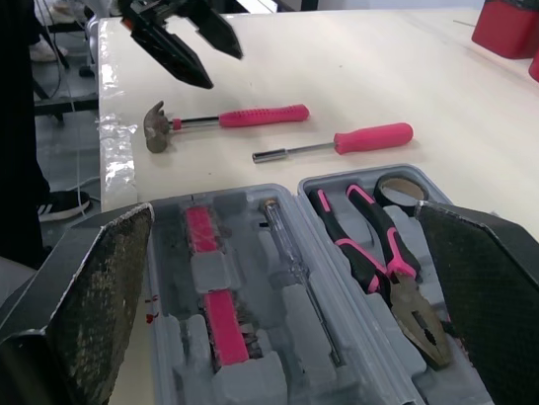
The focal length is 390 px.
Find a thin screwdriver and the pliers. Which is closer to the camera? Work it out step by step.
Thin screwdriver: pixel (387, 136), depth ≈ 37.9 cm
Pliers: pixel (393, 281), depth ≈ 25.0 cm
Comparison: 25.0 < 37.9
Closer: pliers
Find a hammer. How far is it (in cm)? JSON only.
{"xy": [156, 126], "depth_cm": 38.7}
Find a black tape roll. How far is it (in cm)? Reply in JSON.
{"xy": [398, 189], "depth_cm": 32.4}
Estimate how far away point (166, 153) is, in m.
0.376
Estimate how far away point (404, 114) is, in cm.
45.0
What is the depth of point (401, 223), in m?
0.294
